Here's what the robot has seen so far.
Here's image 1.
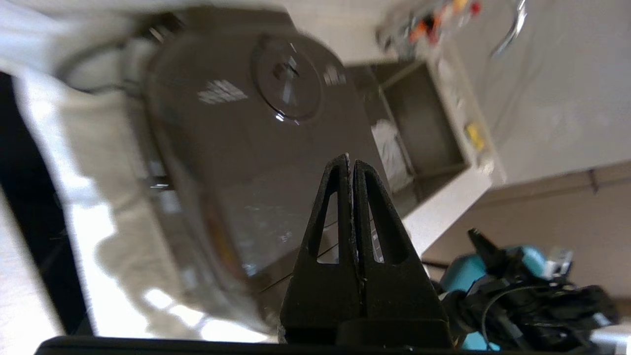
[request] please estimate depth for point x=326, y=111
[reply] 36.0 cm
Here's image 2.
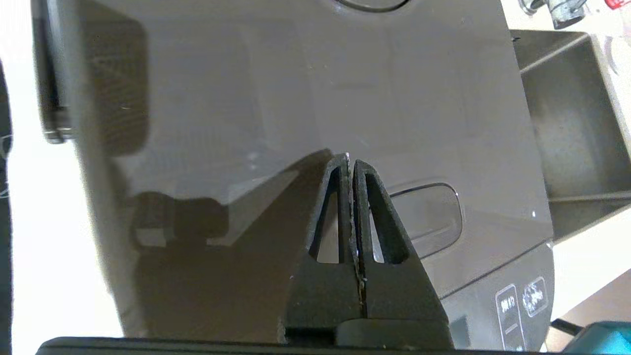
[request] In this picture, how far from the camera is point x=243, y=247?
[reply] 13.4 cm
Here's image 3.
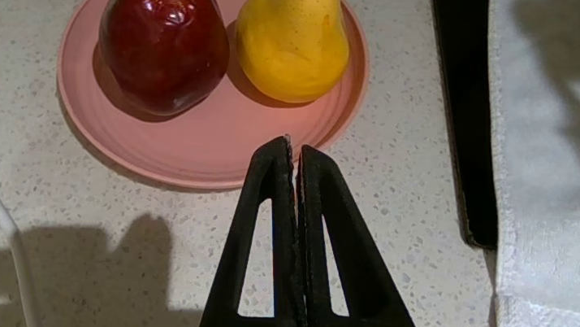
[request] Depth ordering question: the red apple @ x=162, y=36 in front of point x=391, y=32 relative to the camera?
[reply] yes
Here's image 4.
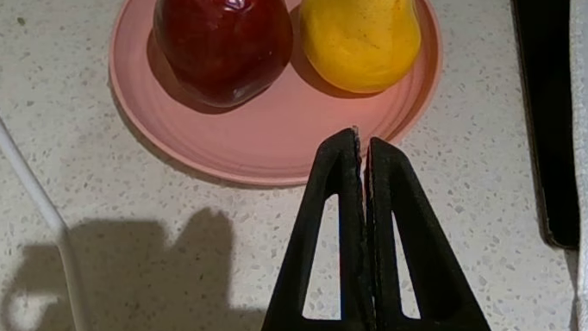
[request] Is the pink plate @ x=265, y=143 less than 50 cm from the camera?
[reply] yes
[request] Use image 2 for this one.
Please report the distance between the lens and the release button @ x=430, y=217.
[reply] 17.3 cm
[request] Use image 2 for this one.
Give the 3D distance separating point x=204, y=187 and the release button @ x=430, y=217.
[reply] 11.6 cm
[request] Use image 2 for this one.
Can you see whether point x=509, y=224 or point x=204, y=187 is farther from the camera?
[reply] point x=509, y=224
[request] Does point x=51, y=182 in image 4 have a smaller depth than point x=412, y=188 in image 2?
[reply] no
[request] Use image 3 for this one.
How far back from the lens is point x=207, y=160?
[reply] 31.9 cm
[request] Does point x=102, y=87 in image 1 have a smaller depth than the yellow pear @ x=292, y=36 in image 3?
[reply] no
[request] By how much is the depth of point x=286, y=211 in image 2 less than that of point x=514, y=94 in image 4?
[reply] 21.3 cm
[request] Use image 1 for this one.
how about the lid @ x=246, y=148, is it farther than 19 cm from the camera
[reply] yes
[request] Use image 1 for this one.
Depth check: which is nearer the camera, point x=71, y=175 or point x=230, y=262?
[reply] point x=230, y=262
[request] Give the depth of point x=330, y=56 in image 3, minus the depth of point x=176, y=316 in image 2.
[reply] 19.0 cm
